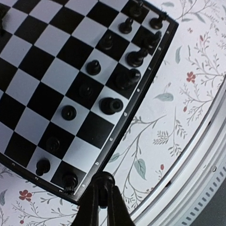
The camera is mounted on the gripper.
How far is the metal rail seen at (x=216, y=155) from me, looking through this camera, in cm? 23.0 centimeters
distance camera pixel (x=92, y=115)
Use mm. 171 millimeters
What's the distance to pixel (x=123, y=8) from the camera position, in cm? 17.7 centimeters
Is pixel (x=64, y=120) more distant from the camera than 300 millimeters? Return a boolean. False
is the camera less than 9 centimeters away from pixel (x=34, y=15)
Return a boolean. False
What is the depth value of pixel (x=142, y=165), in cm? 20.3 centimeters
